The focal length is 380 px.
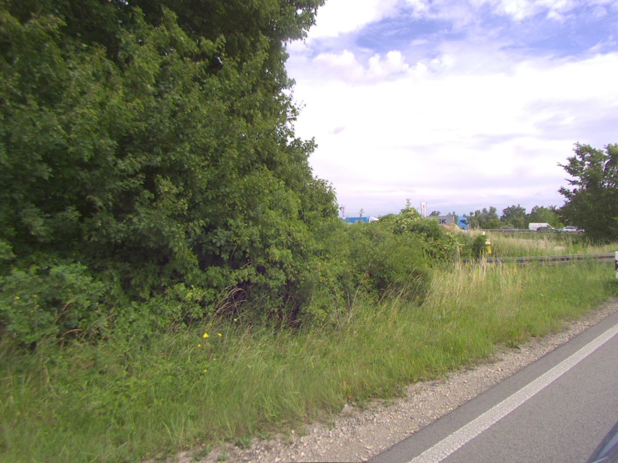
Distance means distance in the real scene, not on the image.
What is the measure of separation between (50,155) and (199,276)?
2259mm

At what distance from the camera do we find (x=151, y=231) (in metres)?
4.42

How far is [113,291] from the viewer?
18.6 feet

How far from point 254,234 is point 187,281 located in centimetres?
110

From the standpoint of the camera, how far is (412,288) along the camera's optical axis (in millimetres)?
7999

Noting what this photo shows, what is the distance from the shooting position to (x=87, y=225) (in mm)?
4490

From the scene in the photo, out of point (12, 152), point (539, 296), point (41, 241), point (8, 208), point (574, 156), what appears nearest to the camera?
point (12, 152)

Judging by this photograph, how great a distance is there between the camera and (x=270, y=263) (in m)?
6.17

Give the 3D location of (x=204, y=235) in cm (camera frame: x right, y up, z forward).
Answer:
(-154, -6, 576)

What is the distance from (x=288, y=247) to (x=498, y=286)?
579cm

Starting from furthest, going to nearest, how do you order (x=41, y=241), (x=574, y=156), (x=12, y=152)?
(x=574, y=156) → (x=41, y=241) → (x=12, y=152)

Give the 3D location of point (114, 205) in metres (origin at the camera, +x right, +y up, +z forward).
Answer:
(-2.42, 0.31, 4.90)

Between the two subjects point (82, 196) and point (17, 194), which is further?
point (17, 194)

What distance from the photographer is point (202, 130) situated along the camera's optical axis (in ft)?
16.5

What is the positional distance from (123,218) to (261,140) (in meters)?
1.99

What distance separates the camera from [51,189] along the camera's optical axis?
450cm

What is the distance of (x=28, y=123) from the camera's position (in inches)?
139

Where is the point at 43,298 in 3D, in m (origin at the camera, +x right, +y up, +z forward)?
(-2.81, -0.68, 4.21)

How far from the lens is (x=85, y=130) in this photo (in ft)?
15.2

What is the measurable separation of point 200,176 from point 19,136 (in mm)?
1788

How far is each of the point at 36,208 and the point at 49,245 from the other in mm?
468

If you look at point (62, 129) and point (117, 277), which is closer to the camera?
point (62, 129)

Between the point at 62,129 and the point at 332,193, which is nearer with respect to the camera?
the point at 62,129
